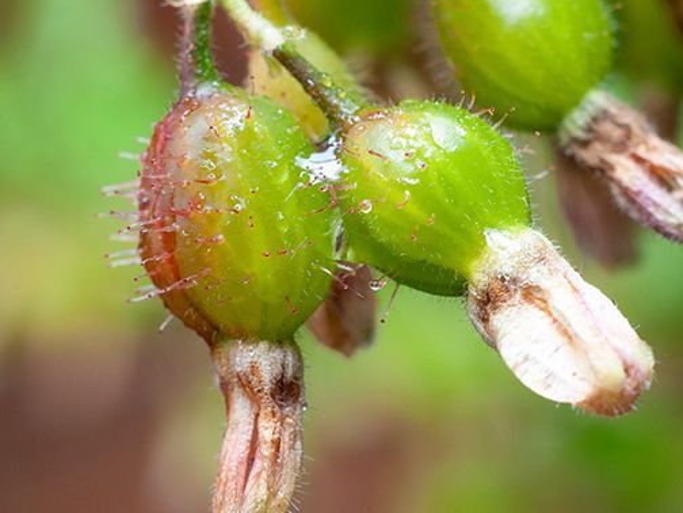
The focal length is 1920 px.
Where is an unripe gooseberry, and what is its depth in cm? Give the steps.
Position in the image: (235, 216)
Endpoints: (208, 86), (259, 338)
Apparent span = sqrt((259 - 208)^2 + (338 - 86)^2) = 257 px
Physical span ≈ 1.1 cm
Depth = focal length * physical span / apparent span = 1920 * 1.1 / 257 = 8.2 cm
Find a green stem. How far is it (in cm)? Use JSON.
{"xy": [279, 41], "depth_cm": 8.0}
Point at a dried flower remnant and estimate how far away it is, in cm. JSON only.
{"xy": [556, 326], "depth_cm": 7.6}
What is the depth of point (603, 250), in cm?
10.2
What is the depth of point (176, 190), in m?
0.079
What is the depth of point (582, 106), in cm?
8.9
